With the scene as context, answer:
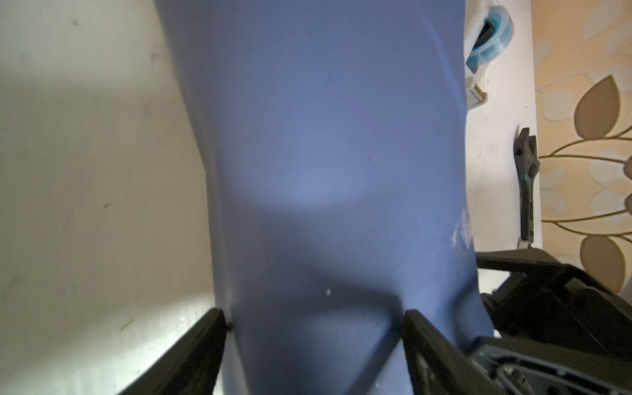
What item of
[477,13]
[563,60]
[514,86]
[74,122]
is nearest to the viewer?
[74,122]

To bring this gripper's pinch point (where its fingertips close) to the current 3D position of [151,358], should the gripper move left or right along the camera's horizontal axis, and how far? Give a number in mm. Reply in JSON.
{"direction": "left", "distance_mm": 82}

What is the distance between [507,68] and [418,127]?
1.495ft

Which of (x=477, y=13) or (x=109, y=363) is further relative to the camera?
(x=477, y=13)

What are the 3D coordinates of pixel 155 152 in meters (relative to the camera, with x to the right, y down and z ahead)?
(-0.082, -0.022, 0.113)

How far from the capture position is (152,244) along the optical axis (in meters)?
0.112

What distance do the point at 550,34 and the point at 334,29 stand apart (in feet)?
2.351

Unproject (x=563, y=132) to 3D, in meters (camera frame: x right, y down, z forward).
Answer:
(0.553, -0.134, 0.487)

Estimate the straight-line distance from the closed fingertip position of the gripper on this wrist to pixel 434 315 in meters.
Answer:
0.065

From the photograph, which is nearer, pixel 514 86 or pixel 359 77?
pixel 359 77

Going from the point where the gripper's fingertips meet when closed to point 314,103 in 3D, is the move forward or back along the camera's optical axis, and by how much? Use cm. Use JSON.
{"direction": "back", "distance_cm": 2.0}

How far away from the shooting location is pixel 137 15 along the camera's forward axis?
108mm

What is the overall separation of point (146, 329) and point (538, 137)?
29.91 inches

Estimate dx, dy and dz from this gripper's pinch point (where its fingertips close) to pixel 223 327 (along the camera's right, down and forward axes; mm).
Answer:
(-38, 1, -1)

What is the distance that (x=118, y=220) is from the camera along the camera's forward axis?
0.105 meters

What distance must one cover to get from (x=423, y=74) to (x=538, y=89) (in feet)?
2.153

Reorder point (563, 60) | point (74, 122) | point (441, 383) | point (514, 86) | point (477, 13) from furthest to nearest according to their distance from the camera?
point (563, 60) → point (514, 86) → point (477, 13) → point (74, 122) → point (441, 383)

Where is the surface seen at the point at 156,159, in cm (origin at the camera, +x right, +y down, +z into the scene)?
(-8.2, -1.8, 11.3)

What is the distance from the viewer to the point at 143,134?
0.110 m

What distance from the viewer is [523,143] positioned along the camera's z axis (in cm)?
38.4

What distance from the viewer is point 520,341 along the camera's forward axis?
113 millimetres

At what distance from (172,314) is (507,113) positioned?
530 millimetres

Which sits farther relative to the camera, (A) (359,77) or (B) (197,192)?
(B) (197,192)

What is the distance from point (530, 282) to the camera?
0.517ft

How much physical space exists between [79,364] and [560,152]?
2.578 feet

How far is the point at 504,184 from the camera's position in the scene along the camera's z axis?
36.9cm

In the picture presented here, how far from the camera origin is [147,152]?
0.364ft
